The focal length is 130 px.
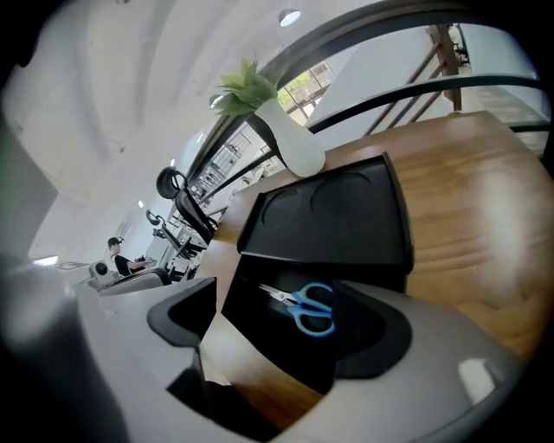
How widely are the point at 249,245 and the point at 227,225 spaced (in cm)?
37.2

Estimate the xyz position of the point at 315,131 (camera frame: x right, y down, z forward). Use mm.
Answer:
(136, -294, 378)

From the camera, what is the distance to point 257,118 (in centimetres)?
38.8

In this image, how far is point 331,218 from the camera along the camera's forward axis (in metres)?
0.155

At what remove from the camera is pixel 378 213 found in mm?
117

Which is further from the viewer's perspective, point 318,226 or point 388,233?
point 318,226

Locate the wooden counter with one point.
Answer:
(468, 199)

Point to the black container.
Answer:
(260,337)

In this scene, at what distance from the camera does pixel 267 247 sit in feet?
0.667

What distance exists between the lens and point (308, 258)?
149mm

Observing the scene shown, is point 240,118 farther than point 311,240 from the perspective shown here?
Yes

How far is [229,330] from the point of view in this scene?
243 mm

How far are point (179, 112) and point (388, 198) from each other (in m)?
6.144

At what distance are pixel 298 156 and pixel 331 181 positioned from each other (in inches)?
5.89

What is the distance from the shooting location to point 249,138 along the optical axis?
546.5cm

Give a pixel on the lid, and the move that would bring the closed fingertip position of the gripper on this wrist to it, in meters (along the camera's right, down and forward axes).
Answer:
(330, 215), offset (0.077, -0.058, 0.051)

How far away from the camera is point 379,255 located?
99 mm

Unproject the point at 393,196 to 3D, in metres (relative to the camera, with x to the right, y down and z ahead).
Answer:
(0.128, -0.024, 0.112)

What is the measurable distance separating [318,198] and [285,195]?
7.3 centimetres

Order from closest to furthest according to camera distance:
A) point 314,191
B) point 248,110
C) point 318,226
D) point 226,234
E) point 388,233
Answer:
point 388,233 → point 318,226 → point 314,191 → point 248,110 → point 226,234
